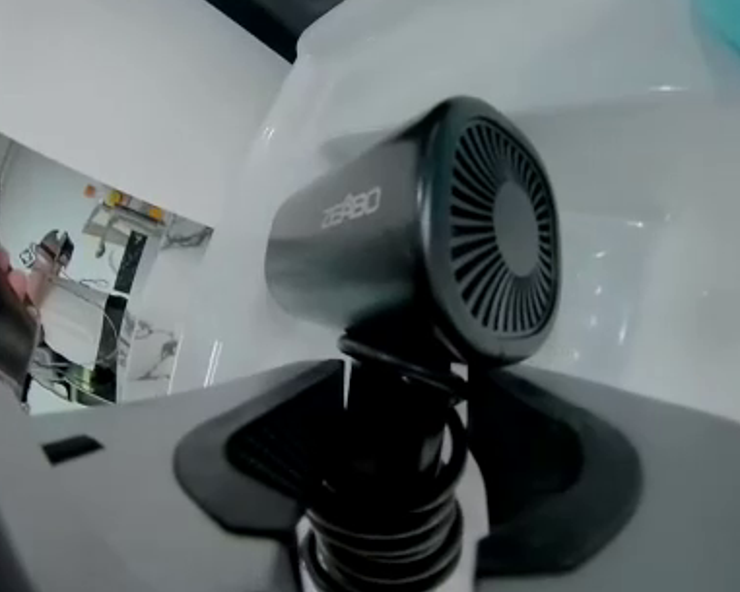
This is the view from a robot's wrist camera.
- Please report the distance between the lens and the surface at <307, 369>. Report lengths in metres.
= 0.106
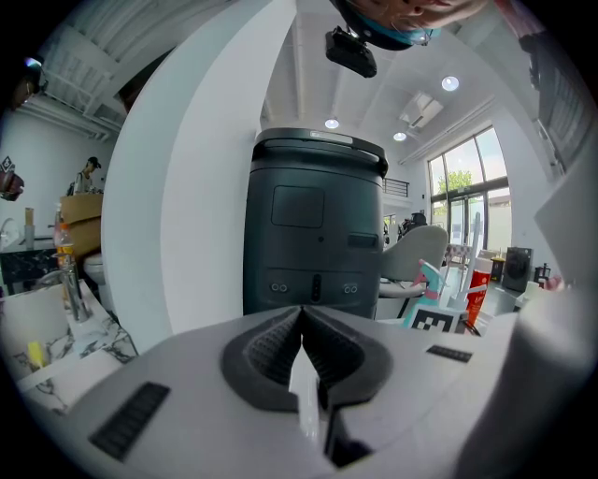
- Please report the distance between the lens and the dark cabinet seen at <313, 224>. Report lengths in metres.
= 0.412
